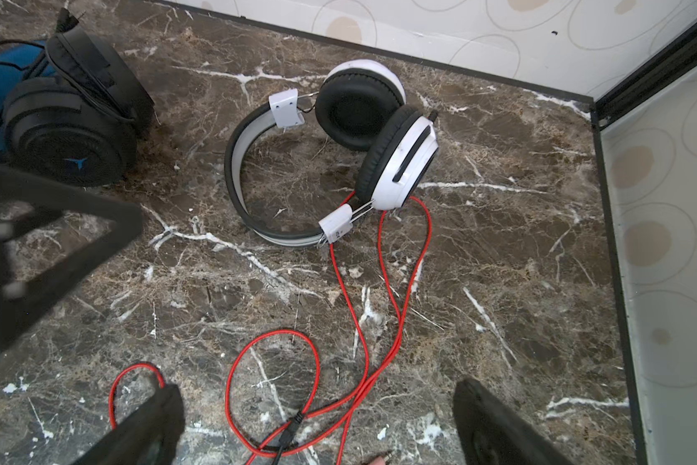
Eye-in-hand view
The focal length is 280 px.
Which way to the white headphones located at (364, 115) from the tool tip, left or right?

right

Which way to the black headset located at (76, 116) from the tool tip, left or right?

left

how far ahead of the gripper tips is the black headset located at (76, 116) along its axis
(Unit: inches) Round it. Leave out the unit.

8

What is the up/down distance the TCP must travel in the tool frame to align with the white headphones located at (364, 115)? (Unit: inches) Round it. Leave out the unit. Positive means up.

2

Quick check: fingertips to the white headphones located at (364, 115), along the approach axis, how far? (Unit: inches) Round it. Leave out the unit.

11

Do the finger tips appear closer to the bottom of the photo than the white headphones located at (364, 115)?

yes

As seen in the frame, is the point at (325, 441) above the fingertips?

no

